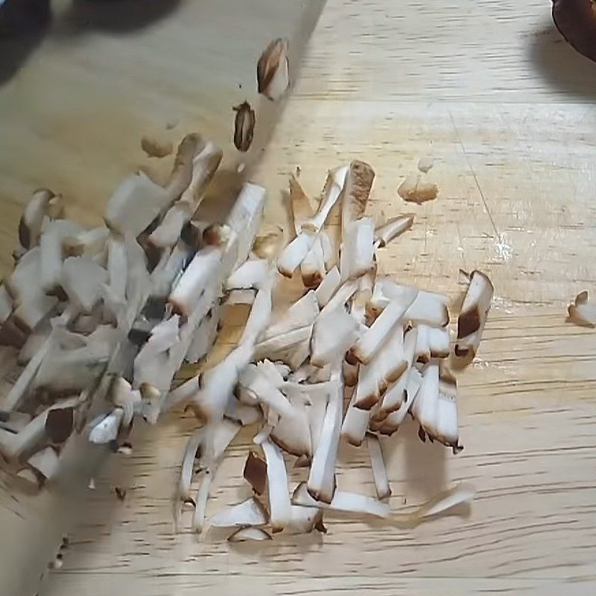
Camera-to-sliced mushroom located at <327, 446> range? 0.338 metres
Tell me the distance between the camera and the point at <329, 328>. 0.350 metres
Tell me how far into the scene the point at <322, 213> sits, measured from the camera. 0.376 metres
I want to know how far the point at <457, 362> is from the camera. 0.356 metres
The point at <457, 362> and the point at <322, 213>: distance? 0.052 metres
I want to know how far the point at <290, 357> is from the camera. 0.353 metres
